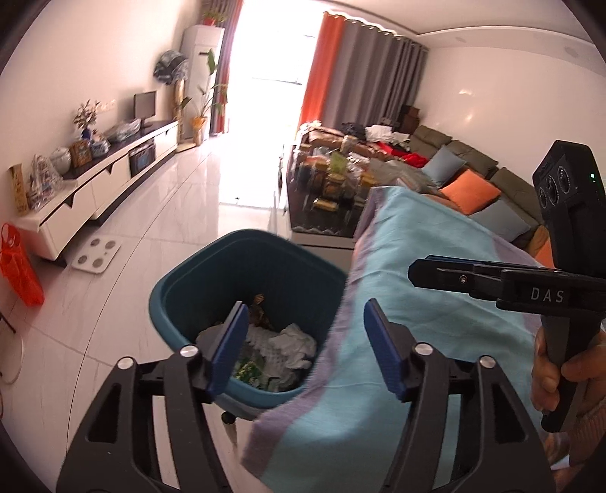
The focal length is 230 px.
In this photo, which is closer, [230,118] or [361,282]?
[361,282]

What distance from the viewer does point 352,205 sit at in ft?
3.295

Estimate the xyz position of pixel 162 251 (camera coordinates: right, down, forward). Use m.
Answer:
(-0.774, 0.038, 1.104)

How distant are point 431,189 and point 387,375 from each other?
1.972 metres

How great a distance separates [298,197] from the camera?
1028mm

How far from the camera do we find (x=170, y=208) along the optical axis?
144.1 cm

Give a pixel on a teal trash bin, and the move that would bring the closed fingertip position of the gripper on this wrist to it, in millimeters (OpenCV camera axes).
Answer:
(212, 273), offset (-103, -2, 117)

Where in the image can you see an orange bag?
[19, 266]

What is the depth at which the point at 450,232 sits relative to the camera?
0.964 ft

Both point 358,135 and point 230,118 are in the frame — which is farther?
point 230,118

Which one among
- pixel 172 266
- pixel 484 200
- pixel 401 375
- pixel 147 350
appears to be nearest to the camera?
pixel 401 375

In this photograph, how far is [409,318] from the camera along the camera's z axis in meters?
0.157

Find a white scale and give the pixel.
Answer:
(97,256)

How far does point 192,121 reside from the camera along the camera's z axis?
2.459 meters

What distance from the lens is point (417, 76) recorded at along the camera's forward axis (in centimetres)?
265.5

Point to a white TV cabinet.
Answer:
(95, 186)

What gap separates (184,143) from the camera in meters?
2.448

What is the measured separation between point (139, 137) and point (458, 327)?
86.59 inches

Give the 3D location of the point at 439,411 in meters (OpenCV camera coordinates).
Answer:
(0.036, 0.045, 0.043)

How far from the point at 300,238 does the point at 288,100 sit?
10.256ft

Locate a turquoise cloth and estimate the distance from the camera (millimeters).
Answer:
[436, 303], 173 millimeters

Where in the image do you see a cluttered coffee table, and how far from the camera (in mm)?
(333, 190), 1000 mm

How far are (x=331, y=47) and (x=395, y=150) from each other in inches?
72.23
